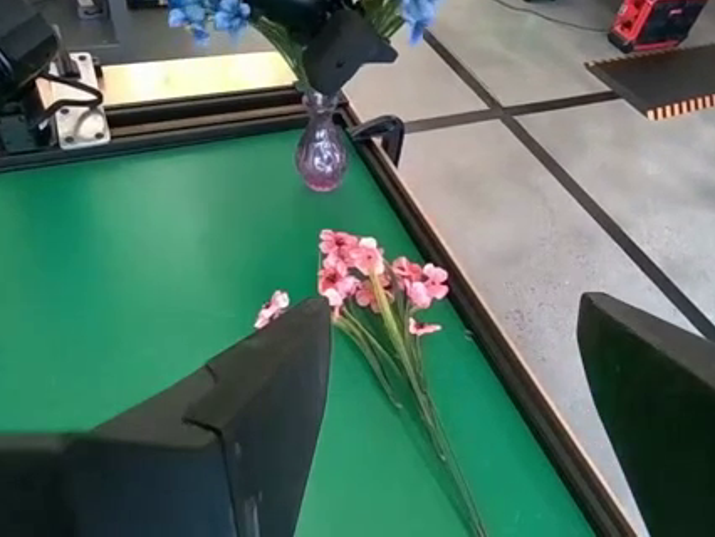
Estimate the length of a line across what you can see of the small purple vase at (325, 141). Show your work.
True size: about 5.0 cm
Edges: (299, 141), (343, 141)
Size in pixels = 343 - 299 = 44 px
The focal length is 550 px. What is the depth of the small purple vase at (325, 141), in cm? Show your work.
Depth = focal length * true size / size in pixels = 550 * 5.0 / 44 = 62.5 cm
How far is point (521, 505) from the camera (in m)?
0.44
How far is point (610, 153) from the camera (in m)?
2.27
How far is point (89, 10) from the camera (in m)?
1.95
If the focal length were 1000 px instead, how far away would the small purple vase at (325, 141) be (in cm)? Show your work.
Depth = focal length * true size / size in pixels = 1000 * 5.0 / 44 = 113.6 cm
